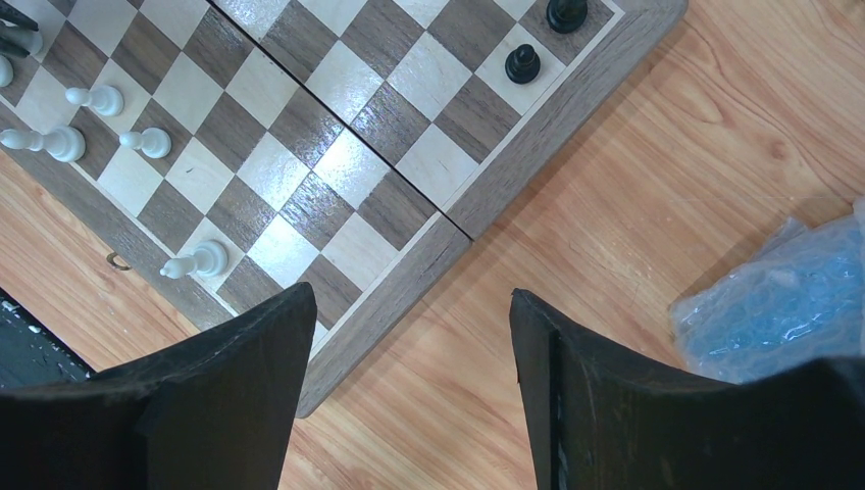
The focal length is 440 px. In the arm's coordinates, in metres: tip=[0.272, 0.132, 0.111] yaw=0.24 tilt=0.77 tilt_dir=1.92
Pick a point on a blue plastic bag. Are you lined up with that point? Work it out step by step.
Blue plastic bag: pixel (785, 286)
Spot straight below the gripper: (434, 261)
Error right in the picture ~ 0.156 m
Error up in the picture ~ -0.007 m
Picture right, in the arm's axes = (cos(yaw), sin(yaw)) = (cos(0.24), sin(0.24)) = (0.971, 0.238)
Picture up, in the arm's axes = (-sin(yaw), cos(yaw)) = (-0.238, 0.971)
Move = error right * picture right + error up * picture up = 0.156 * (0.971, 0.238) + (-0.007) * (-0.238, 0.971) = (0.153, 0.030) m
New position = tip + move = (0.272, 0.132) + (0.153, 0.030) = (0.425, 0.162) m
Distance to move = sqrt(0.153**2 + 0.030**2) = 0.156 m
Lined up (within 0.02 m)? 0.156 >= 0.02, so no
